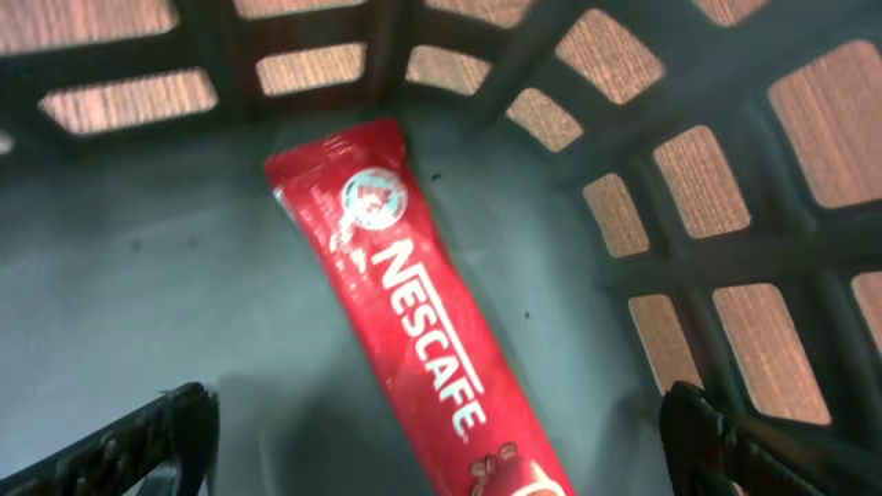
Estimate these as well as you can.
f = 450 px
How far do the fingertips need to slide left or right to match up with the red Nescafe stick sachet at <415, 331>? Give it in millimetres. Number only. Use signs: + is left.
+6

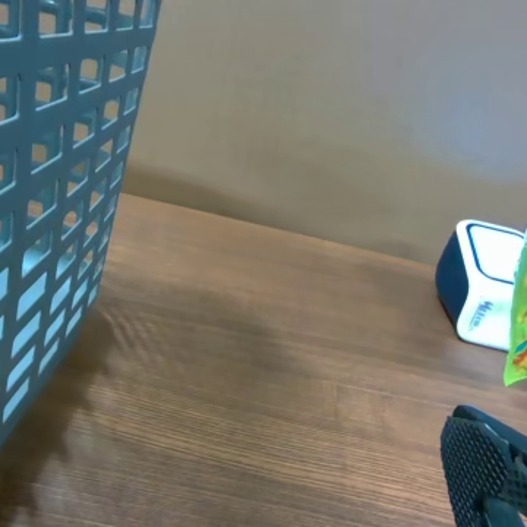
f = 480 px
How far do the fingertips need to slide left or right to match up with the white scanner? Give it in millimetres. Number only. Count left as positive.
-259

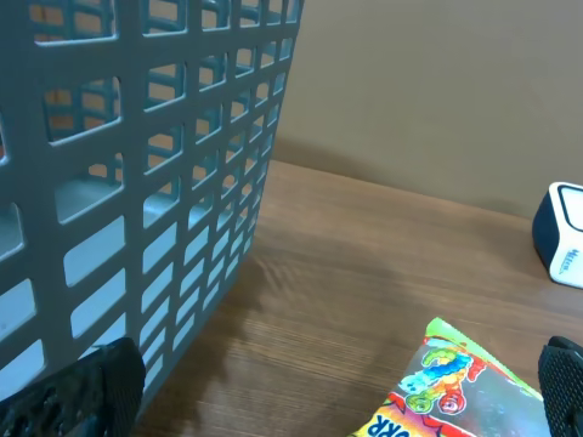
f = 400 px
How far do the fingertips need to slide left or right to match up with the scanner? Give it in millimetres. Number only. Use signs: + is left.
-271

